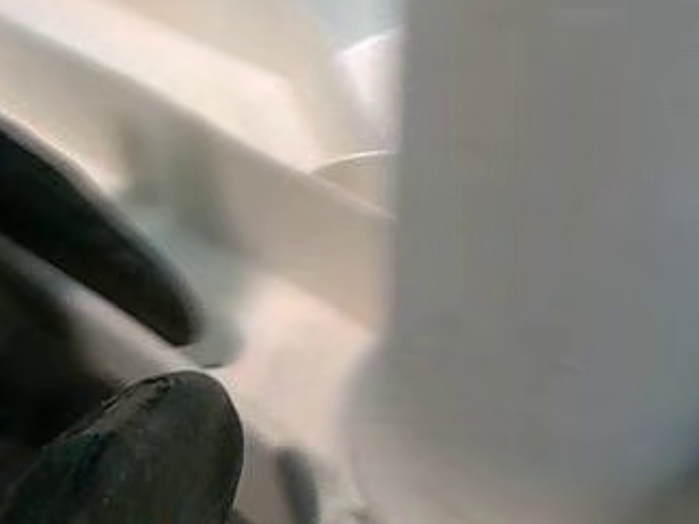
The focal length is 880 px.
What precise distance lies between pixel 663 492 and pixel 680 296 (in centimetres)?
2.4

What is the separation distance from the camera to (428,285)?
0.232 feet

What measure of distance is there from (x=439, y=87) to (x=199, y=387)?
4.3cm

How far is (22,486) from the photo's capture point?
0.236 feet

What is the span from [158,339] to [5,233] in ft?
0.112

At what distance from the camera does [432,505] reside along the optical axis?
0.087m

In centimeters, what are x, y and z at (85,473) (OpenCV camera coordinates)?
(-2.1, 1.7, 7.3)

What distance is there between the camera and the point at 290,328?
0.170 metres

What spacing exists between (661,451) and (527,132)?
0.034 meters

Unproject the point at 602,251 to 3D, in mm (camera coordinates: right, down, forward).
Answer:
(18, -1, 61)

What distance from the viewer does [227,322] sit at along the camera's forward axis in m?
0.171

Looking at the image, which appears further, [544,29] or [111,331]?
[111,331]

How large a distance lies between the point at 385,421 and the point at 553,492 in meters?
0.018

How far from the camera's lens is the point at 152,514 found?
2.98 inches

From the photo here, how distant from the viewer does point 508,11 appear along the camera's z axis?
0.056 metres

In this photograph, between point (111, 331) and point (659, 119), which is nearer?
point (659, 119)

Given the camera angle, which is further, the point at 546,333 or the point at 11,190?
the point at 11,190

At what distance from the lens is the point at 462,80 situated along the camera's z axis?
0.060 metres

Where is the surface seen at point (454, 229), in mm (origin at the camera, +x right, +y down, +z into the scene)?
(8, -2, 66)

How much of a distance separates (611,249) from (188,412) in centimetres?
4.5

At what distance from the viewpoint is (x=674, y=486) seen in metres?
0.078
